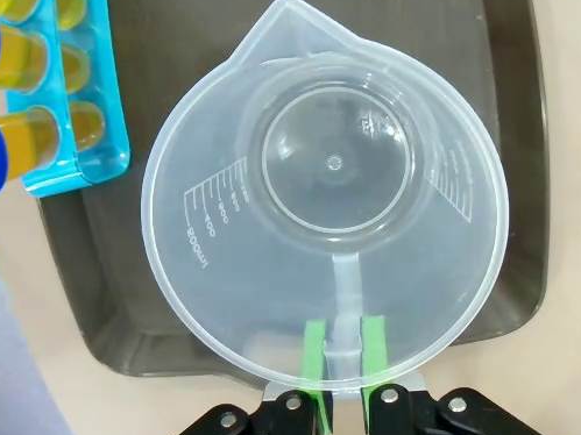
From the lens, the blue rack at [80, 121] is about 18.7 cm away.
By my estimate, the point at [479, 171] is 10.4 cm from the camera.
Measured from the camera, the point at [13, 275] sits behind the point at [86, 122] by 7.8 cm.
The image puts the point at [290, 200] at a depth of 20.6 cm.
